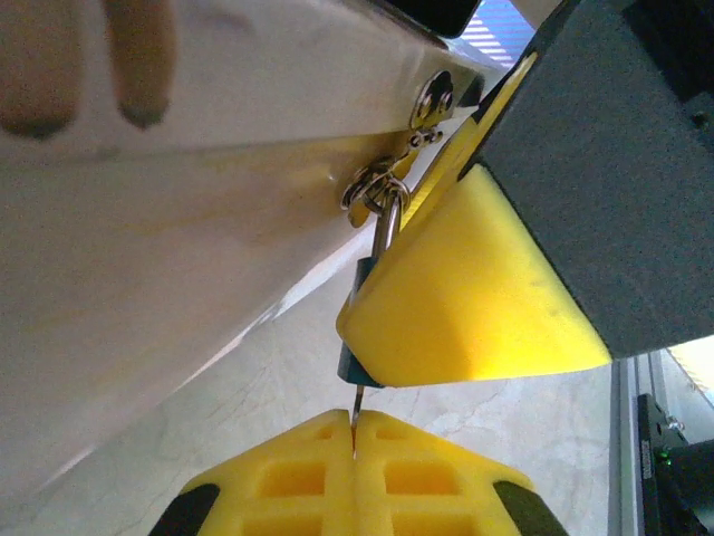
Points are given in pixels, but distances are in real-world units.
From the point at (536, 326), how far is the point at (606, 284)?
11 millimetres
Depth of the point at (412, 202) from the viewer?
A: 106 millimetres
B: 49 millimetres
A
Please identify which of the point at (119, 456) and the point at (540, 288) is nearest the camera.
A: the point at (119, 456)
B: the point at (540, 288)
B
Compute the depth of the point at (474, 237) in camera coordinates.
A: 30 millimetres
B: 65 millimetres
B
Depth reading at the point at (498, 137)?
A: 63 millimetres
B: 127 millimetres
A
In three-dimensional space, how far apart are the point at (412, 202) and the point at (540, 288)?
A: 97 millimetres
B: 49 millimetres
B
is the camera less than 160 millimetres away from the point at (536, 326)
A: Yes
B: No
A
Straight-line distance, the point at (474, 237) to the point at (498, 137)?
15 millimetres
